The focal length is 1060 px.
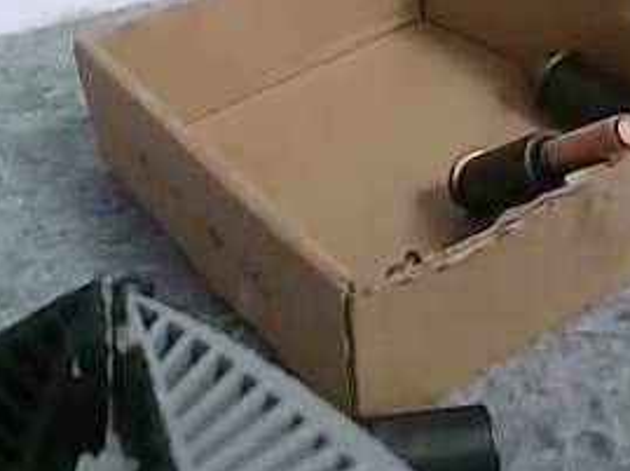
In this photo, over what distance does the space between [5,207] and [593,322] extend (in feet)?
0.622

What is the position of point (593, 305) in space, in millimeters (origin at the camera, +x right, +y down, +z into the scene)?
(73, 18, 297)

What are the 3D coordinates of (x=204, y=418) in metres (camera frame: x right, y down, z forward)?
(-0.011, 0.018, 0.103)

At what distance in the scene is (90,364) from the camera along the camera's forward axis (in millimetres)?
115

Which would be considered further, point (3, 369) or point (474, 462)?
point (474, 462)

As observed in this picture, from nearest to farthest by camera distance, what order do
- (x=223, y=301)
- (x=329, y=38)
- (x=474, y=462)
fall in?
(x=474, y=462)
(x=223, y=301)
(x=329, y=38)

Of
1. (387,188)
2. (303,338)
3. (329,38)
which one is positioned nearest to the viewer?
(303,338)

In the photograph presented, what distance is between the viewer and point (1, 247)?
1.103 ft

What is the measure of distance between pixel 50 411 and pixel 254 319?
190 mm

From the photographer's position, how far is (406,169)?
1.136 feet

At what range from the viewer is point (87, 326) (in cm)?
11.9

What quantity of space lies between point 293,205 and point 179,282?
4.6cm

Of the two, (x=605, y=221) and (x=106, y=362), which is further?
(x=605, y=221)

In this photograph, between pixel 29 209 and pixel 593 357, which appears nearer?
pixel 593 357

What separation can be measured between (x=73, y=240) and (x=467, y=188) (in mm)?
124

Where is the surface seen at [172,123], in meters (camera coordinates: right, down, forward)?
(-0.040, -0.031, 0.292)

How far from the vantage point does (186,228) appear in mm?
314

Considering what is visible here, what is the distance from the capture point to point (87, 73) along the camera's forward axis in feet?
1.101

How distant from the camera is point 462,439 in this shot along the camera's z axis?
24.8 cm

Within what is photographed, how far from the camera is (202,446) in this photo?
9.9 centimetres

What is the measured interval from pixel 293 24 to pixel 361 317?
0.560 feet

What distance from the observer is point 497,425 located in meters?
0.268
